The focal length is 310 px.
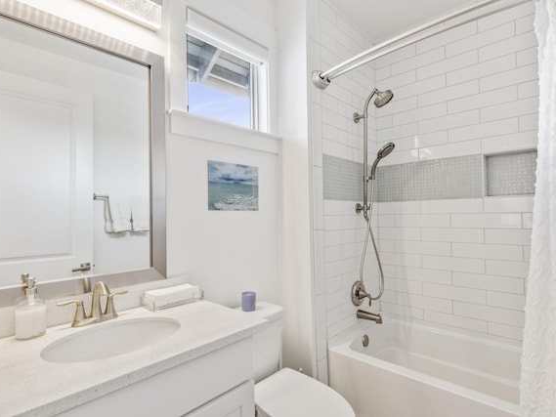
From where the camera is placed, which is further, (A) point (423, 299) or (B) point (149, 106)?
(A) point (423, 299)

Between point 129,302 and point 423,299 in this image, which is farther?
point 423,299

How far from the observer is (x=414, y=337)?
215cm

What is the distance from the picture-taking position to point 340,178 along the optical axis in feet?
6.68

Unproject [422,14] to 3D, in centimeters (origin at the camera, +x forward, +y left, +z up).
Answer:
(212, -100, 134)

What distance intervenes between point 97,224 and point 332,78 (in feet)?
4.74

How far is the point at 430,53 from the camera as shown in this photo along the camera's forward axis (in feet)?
7.07

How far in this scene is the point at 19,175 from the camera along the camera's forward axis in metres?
1.07

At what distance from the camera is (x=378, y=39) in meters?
2.43

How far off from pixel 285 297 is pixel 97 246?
1083mm

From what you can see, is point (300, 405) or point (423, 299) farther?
point (423, 299)

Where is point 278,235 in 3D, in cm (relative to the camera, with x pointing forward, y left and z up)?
(194, 0, -17)

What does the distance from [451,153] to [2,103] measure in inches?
91.1

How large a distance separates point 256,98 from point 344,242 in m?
1.09

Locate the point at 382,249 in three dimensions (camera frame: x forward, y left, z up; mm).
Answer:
(2391, -813, -319)

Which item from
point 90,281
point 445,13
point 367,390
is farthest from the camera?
point 445,13

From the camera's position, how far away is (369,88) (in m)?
2.37

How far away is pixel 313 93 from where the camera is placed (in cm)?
185

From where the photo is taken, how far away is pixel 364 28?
7.54 feet

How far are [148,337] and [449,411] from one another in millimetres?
1330

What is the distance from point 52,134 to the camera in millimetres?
1141

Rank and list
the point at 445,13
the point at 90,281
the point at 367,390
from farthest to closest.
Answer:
the point at 445,13 → the point at 367,390 → the point at 90,281

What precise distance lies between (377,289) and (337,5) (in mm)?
2032
